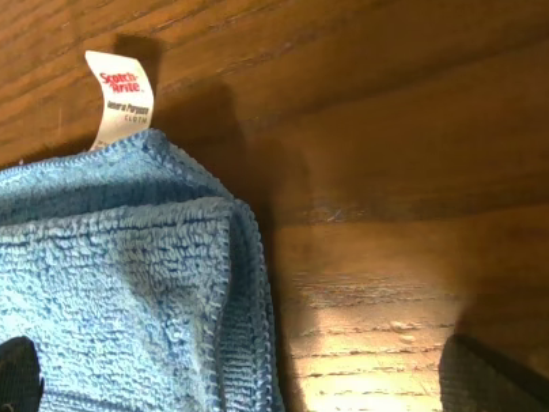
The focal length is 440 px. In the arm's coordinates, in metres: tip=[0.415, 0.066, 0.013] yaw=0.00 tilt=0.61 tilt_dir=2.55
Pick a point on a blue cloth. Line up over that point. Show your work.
Blue cloth: pixel (89, 252)
Going straight down, the gripper lands at: (262, 348)
Offset right in the picture ~ -0.047 m
Offset up in the picture ~ 0.020 m
Picture right, in the arm's axes = (cos(yaw), sin(yaw)) = (cos(0.00), sin(0.00)) = (1.000, 0.000)
Picture up, in the arm's axes = (-sin(yaw), cos(yaw)) = (0.000, 1.000)
Move = offset right * picture right + offset up * picture up = -0.047 * (1.000, 0.000) + 0.020 * (0.000, 1.000) = (-0.047, 0.020) m
New position = tip + move = (0.415, 0.066) + (-0.047, 0.020) = (0.368, 0.086) m
Length of the move = sqrt((-0.047)**2 + 0.020**2) = 0.051 m
Lined up before moving (within 0.02 m)? 0.051 >= 0.02, so no
